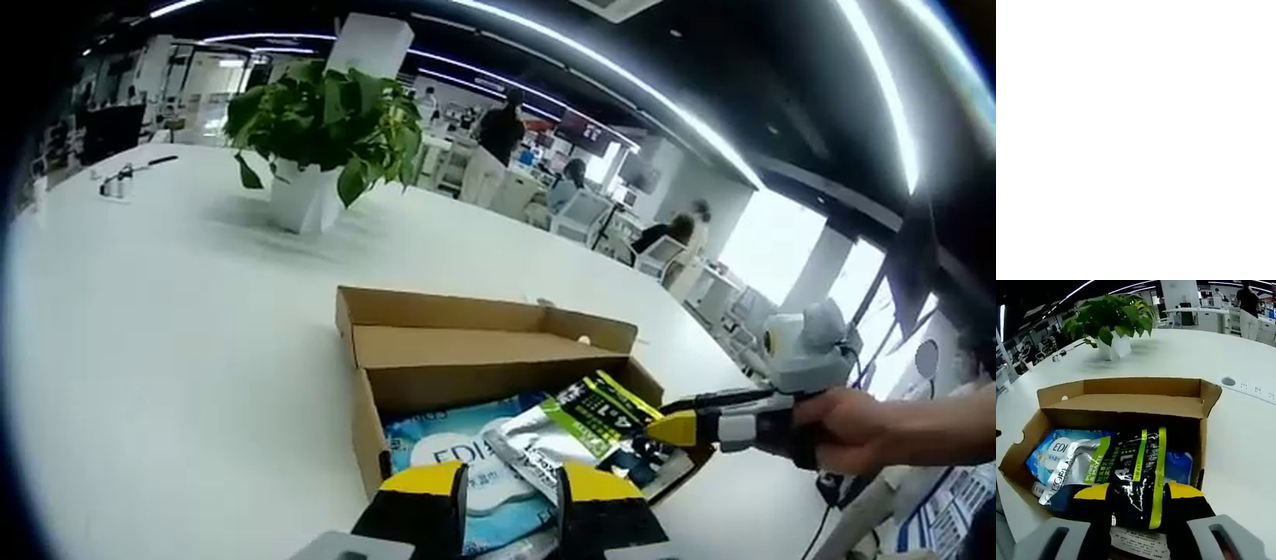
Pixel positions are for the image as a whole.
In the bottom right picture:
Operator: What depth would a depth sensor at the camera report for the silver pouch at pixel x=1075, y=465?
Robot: Looks like 0.180 meters.
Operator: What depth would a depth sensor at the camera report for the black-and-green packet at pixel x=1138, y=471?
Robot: Looks like 0.137 meters.
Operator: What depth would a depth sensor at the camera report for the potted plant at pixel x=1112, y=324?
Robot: Looks like 0.439 meters.
